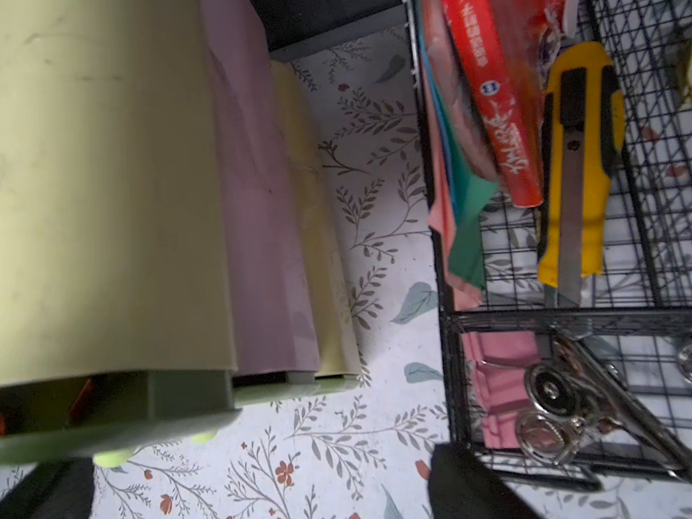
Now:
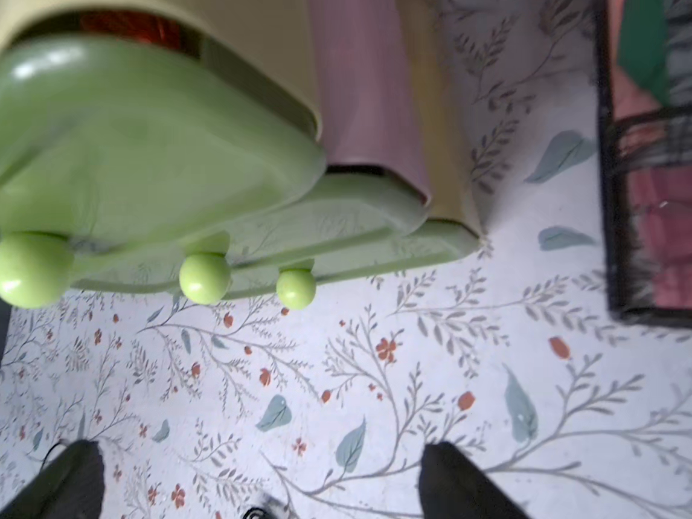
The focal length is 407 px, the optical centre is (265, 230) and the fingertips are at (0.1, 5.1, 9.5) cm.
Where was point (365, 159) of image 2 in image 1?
[271, 369]
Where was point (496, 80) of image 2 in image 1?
[369, 230]
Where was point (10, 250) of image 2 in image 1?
out of view
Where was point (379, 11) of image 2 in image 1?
[280, 216]
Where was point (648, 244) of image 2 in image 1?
[477, 389]
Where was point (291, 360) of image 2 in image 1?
[193, 485]
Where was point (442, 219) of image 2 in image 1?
[330, 375]
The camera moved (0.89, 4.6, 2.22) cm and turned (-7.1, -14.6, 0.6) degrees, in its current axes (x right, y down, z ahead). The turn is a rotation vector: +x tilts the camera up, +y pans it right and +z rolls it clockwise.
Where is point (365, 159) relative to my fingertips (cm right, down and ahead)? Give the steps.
Same point in image 1: (271, 369)
Lens distortion: small, but non-square pixels can throw off triangulation
Estimated depth ≈ 11.9 cm
Right of the camera ≈ 2.9 cm
Down from the camera ≈ -1.9 cm
From the fingertips = (right, down, depth) − fingertips = (2.9, -1.9, 11.9) − (0.1, 5.1, 9.5) = (2.8, -7.0, 2.4) cm
Would the fingertips close on that exact spot? no
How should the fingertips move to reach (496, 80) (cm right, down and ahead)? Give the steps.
Same point in image 1: (369, 230)
Lens distortion: small, but non-square pixels can throw off triangulation
Estimated depth ≈ 23.3 cm
Right of the camera ≈ 13.3 cm
Down from the camera ≈ -8.0 cm
From the fingertips = (right, down, depth) − fingertips = (13.3, -8.0, 23.3) − (0.1, 5.1, 9.5) = (13.2, -13.1, 13.8) cm
Would the fingertips close on that exact spot? no
